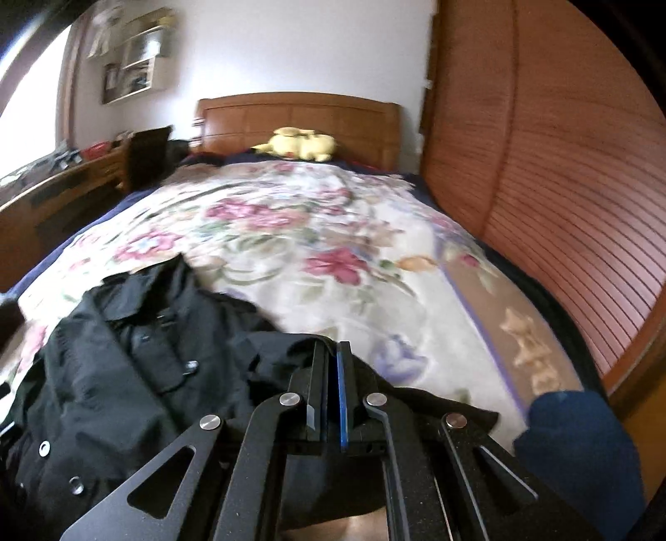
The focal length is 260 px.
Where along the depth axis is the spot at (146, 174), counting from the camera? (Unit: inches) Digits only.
41.2

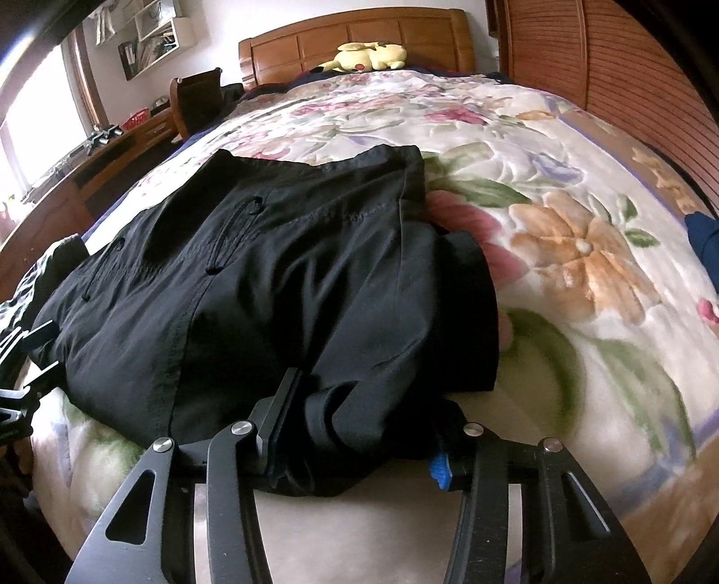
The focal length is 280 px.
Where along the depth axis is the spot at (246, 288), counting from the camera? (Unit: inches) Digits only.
5.3

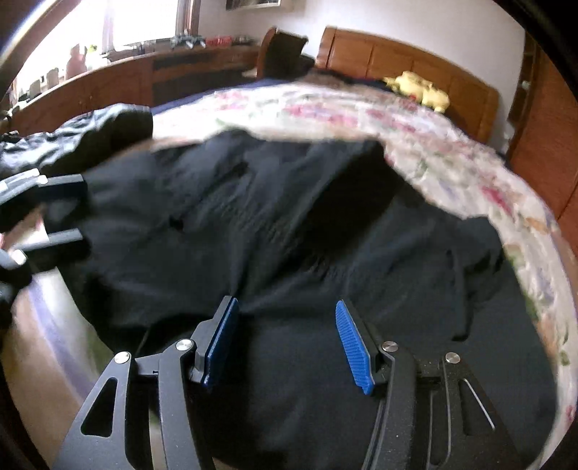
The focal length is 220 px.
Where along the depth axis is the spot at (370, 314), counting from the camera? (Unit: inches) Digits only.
5.2

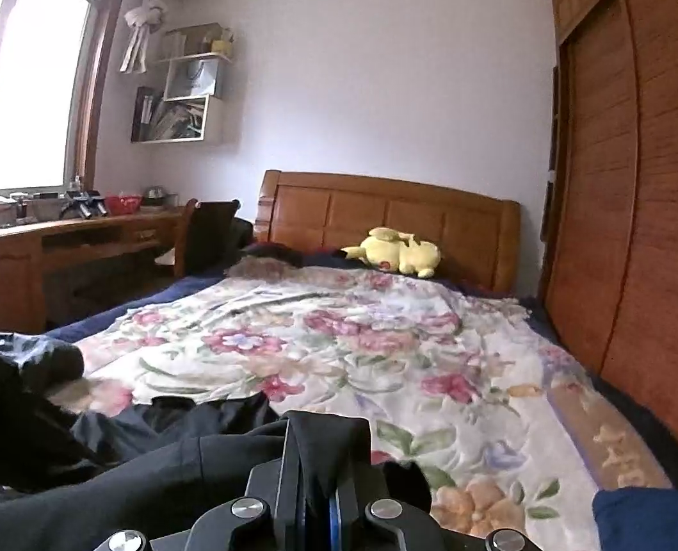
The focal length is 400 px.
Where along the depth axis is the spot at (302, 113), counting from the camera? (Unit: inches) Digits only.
85.8

